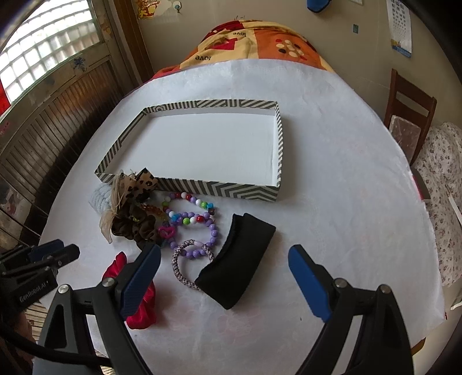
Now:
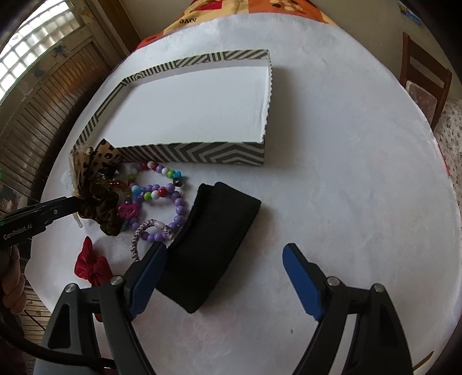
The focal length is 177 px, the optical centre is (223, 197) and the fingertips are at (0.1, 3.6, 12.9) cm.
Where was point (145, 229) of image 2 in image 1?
[184, 247]
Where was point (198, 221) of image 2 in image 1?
[234, 242]
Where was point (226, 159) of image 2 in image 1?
[249, 196]
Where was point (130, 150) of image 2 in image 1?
[168, 181]
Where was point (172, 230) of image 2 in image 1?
[210, 248]
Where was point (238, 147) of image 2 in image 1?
[261, 188]
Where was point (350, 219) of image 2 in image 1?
[337, 239]
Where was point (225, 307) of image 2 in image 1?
[252, 304]
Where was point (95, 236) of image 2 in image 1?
[127, 252]
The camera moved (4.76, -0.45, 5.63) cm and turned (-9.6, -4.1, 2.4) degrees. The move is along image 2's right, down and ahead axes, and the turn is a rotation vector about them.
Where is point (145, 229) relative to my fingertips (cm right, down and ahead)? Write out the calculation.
Same point in image 1: (184, 247)
Lens distortion: too large to triangulate
Depth by eye: about 16.2 cm
Right of the camera: about -7.8 cm
Down from the camera: about 3.2 cm
From the fingertips = (right, down, depth) - fingertips = (-7.8, 3.2, 16.2) - (0.1, 3.6, 12.9) = (-7.9, -0.4, 3.3) cm
Between the fingers? no
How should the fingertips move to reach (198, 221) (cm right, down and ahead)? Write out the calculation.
Same point in image 1: (234, 242)
Lens distortion: small
Without the rotation = (234, 242) rotated by (9.6, 4.1, -2.4) degrees = (248, 211)
Parallax in x = 248 - 198 = 50 px
Pixels from centre = 248 - 223 = 25 px
Depth = (focal length * move right - pixels from centre * move ahead) / parallax = (177 * 4.76 - 25 * 5.63) / 50 = (842.52 - 140.75) / 50 = 701.77 / 50 = 14.0 cm
Right of the camera = (x - centre x) * depth / focal length = (198 - 223) * 14.0 / 177 = -2.0 cm
Down from the camera = (y - centre y) * depth / focal length = (221 - 197) * 14.0 / 177 = 1.9 cm
From the fingertips = (right, down, depth) - fingertips = (-2.0, 1.9, 14.0) - (0.1, 3.6, 12.9) = (-2.1, -1.7, 1.1) cm
Between the fingers? maybe
